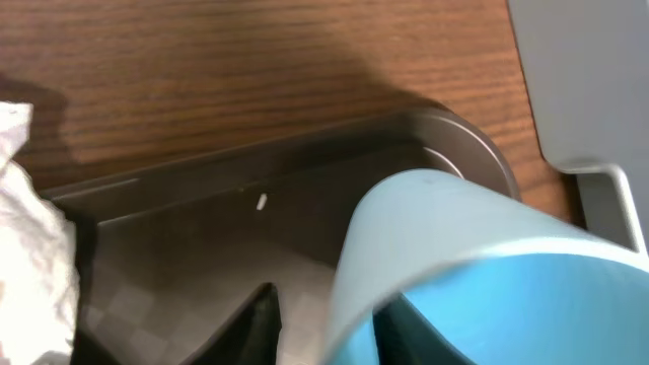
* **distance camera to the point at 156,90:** 133 millimetres
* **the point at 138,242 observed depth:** 125 millimetres
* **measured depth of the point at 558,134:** 166 millimetres
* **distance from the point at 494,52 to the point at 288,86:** 113 millimetres
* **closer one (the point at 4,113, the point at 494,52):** The point at 4,113
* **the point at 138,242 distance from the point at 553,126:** 201 millimetres
